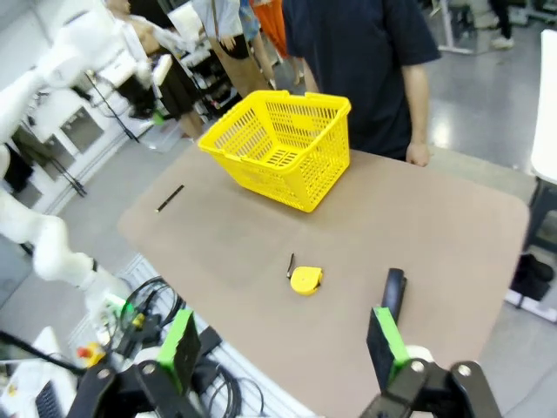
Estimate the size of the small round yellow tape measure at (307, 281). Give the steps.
Actual size ~ 6.1 cm
Edges: (290, 280), (319, 282)
Apparent size = sqrt((319 - 290)**2 + (282 - 280)**2) = 29 px
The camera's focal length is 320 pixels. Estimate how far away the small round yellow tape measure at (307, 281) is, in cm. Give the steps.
Distance = focal length * actual size / apparent size = 320 * 6.1 / 29 = 67.3 cm
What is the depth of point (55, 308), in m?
2.477
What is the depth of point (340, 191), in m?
0.780
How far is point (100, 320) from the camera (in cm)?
93.1
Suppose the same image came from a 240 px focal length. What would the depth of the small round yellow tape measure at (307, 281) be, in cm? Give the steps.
Distance = focal length * actual size / apparent size = 240 * 6.1 / 29 = 50.5 cm
